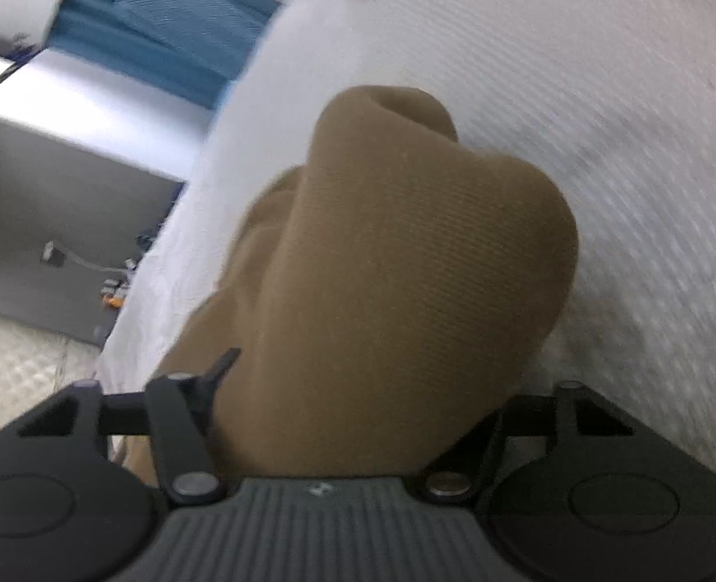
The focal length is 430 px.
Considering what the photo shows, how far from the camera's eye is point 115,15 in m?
1.51

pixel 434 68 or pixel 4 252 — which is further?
pixel 4 252

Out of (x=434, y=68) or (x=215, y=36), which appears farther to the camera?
(x=215, y=36)

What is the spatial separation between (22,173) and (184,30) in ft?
2.47

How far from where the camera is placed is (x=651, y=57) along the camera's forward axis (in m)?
0.11

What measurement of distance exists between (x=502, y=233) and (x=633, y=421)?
48mm

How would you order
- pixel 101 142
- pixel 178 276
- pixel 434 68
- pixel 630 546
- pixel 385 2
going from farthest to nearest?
1. pixel 101 142
2. pixel 178 276
3. pixel 385 2
4. pixel 434 68
5. pixel 630 546

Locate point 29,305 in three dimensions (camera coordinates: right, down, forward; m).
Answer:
(-1.083, 0.069, 1.139)

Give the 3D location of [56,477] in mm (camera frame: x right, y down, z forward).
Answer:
(-45, 30, 50)

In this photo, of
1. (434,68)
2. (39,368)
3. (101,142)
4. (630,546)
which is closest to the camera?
(630,546)

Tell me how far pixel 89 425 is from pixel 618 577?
0.09 m

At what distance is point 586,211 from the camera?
0.12m

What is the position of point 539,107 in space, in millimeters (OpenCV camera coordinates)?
(71, -69, 146)

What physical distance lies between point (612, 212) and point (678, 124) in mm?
37

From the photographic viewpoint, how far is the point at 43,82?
1237mm

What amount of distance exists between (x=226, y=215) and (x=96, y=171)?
3.657 ft

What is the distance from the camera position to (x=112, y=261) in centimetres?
145.1

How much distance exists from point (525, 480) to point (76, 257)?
173.6cm

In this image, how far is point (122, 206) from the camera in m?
1.34

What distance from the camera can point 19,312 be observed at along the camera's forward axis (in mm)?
1091

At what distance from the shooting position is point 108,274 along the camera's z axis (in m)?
1.42

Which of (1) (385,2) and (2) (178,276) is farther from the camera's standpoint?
(2) (178,276)

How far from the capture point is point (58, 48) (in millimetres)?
1469
